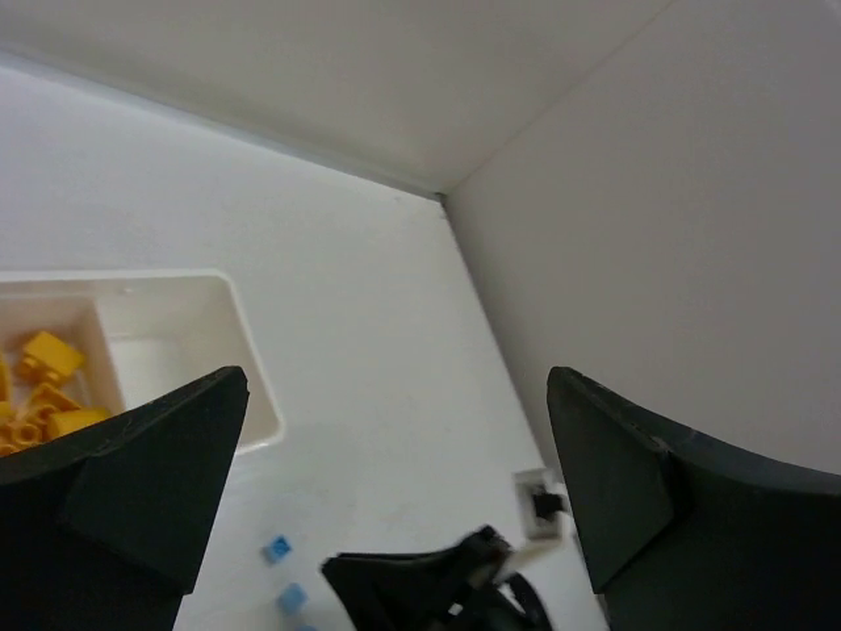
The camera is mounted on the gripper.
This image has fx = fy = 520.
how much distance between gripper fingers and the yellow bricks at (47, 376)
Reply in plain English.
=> Close to 305 millimeters.
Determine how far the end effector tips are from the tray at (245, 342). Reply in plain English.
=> Close to 266 millimeters.
